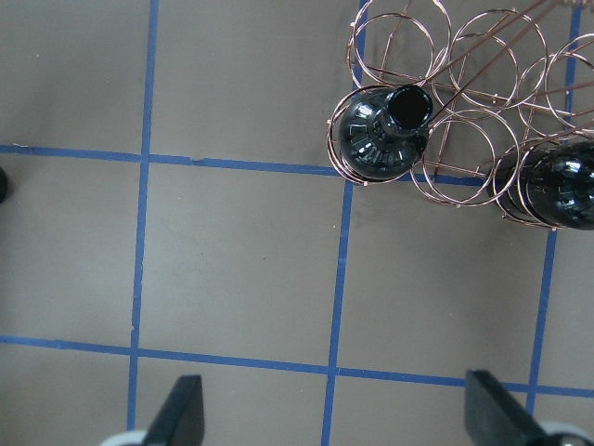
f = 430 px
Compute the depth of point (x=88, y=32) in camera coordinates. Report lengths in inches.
Around 19.9 in.

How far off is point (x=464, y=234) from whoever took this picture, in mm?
The depth is 500 mm.

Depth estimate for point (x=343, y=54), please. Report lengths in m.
Depth: 0.492 m.

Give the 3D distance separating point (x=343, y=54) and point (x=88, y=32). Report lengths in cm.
Just about 30.2 cm.

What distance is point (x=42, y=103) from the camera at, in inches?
Approximately 20.2 in.

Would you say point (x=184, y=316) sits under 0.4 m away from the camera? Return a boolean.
False

